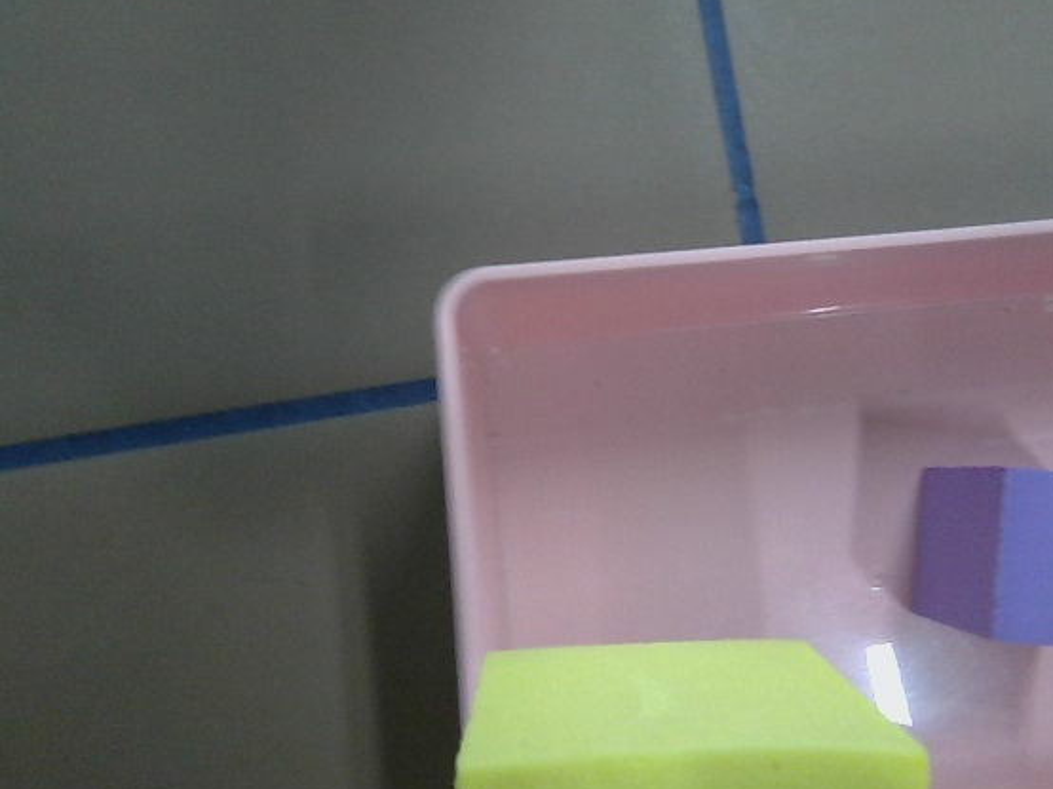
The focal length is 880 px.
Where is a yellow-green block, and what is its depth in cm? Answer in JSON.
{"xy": [685, 757], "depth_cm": 13.4}
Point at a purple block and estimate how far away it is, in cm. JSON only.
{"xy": [1046, 558], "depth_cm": 31.6}
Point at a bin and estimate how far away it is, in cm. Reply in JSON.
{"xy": [478, 521], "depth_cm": 28.3}
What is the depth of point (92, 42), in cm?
34.9
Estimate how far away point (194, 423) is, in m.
0.345
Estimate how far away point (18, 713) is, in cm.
33.2
